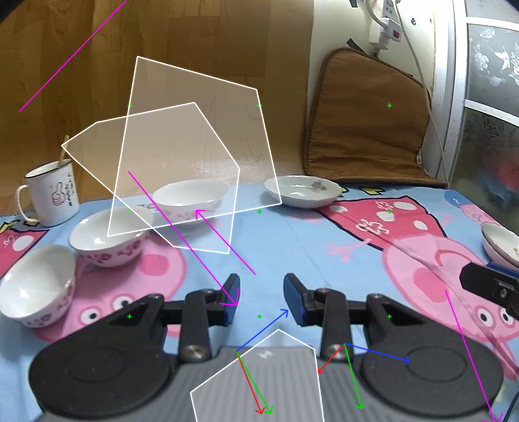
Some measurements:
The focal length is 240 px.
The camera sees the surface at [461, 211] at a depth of 35.4 centimeters.
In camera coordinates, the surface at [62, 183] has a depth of 25.9 centimeters.
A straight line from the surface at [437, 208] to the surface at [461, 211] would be 7.4 centimeters long.
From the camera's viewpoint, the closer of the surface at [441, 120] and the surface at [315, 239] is the surface at [315, 239].
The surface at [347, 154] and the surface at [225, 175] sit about 26.9 centimeters from each other.
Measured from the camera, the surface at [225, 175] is 43.3 centimeters away.
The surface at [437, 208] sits 35.1 centimeters from the camera.
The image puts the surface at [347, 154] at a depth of 49.3 centimeters.
